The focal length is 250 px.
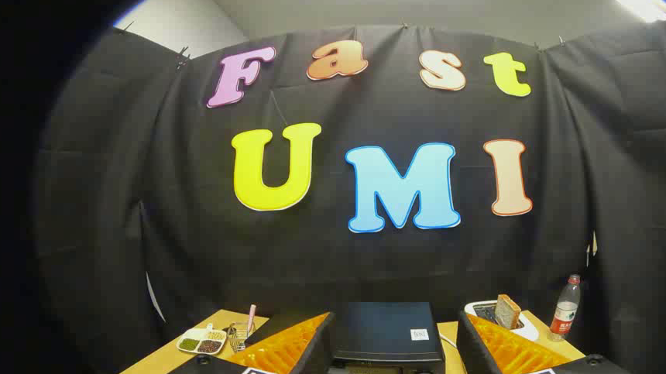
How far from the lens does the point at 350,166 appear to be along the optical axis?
771mm

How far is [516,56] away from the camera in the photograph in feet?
2.412

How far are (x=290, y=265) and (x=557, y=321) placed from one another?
2.715ft

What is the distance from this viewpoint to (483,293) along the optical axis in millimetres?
644

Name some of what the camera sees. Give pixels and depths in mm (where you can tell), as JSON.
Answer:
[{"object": "clear plastic bottle", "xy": [565, 310]}, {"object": "small black metal toaster oven", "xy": [386, 355], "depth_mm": 283}, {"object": "brown bread slice", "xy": [507, 310], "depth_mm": 345}]

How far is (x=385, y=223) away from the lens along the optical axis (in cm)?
72.9

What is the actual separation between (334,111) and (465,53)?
2.022ft

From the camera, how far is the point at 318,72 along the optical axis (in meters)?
0.844

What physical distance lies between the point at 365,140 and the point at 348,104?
0.163m

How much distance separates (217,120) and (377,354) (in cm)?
97.7

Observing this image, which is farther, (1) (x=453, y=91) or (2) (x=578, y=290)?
(1) (x=453, y=91)

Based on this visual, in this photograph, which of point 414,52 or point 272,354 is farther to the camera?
point 414,52

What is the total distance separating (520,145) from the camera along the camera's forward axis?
685 millimetres

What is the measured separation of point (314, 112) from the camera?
2.674 ft

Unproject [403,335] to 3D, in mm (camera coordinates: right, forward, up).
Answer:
(101, 336, -286)

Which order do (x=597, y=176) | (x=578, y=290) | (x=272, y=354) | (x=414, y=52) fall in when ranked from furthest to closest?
(x=414, y=52), (x=597, y=176), (x=578, y=290), (x=272, y=354)

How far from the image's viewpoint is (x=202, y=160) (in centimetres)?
85.3

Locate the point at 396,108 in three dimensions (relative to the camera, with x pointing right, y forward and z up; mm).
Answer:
(196, 779, 304)
